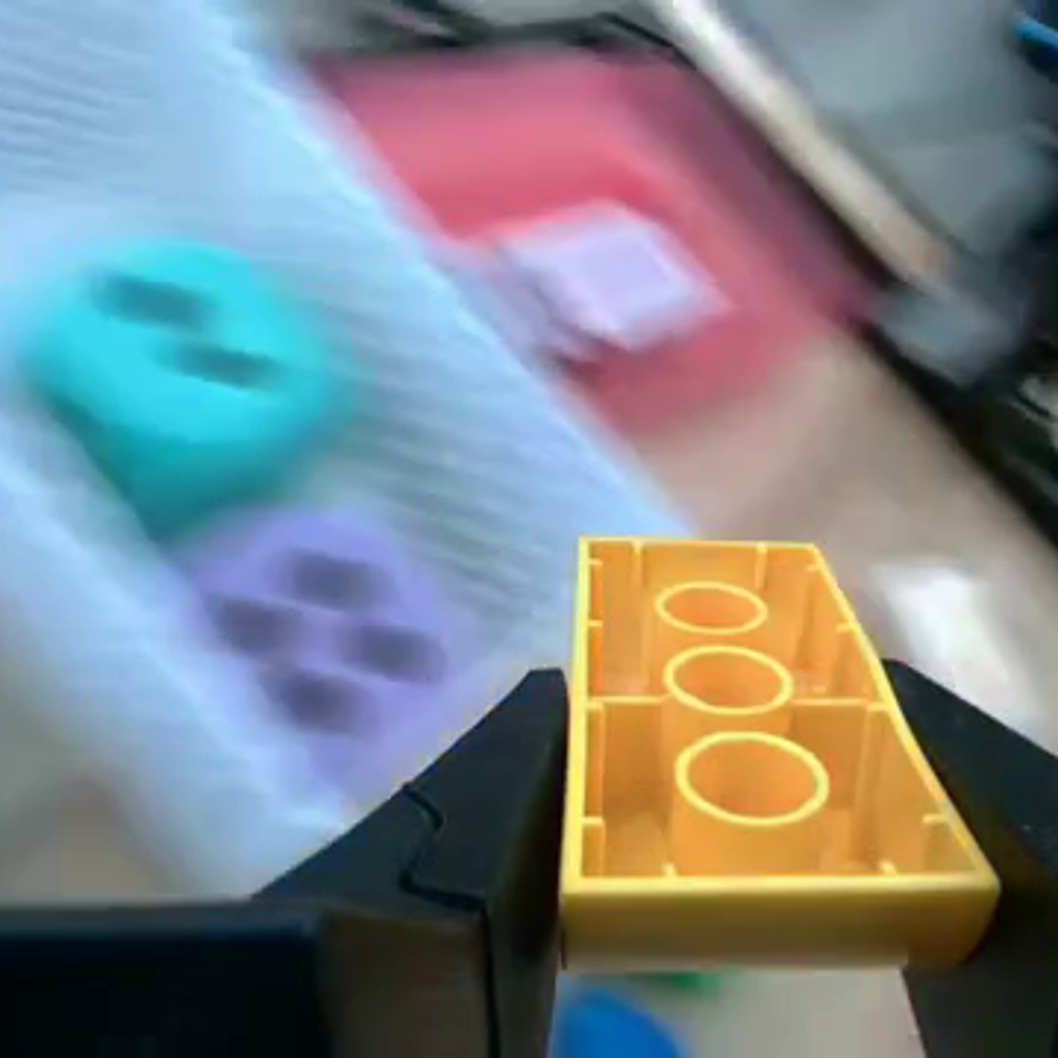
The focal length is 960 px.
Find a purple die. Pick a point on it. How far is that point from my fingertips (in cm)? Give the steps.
Where the fingertips would meet: pixel (722, 704), depth ≈ 11.0 cm
Purple die: pixel (327, 612), depth ≈ 26.7 cm
Ahead = object depth − fingertip depth = 26.7 − 11.0 = 15.7 cm
Right of the fingertips ≈ -9.6 cm
Down from the fingertips ≈ 0.2 cm
Total distance = √(ahead² + right² + down²) = √(15.7² + (-9.6)² + 0.2²) = 18.4 cm
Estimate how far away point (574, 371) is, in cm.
46.3
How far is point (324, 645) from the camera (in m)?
0.261
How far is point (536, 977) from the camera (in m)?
0.078
